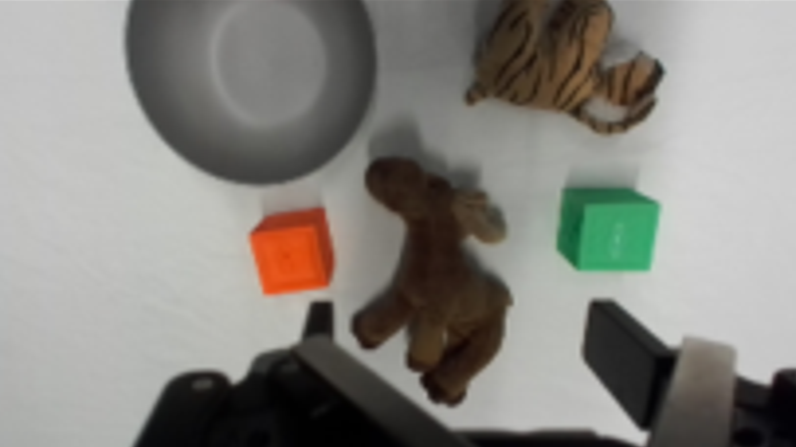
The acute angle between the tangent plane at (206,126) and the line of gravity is 28°.
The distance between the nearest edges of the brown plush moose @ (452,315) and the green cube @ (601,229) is 51 mm.
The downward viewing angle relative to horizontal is 74°.
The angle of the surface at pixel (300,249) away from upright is 89°.
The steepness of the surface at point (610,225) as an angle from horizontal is 2°.
